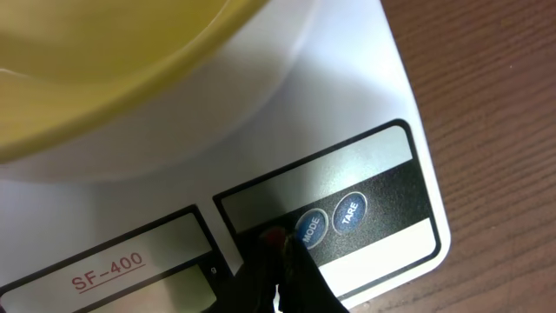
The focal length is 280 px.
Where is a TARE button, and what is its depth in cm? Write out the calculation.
Location: (350, 209)
Edge pixels: (339, 233), (359, 192)
Size in pixels = sqrt((359 - 339)^2 + (233 - 192)^2) = 46 px
Real size: about 1.6 cm
Distance from the camera = focal length * real size / size in pixels = 280 * 1.6 / 46 = 9.7 cm
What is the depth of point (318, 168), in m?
0.09
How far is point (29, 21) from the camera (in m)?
0.09
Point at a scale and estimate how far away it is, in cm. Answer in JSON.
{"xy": [128, 244], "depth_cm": 8.8}
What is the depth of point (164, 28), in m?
0.09
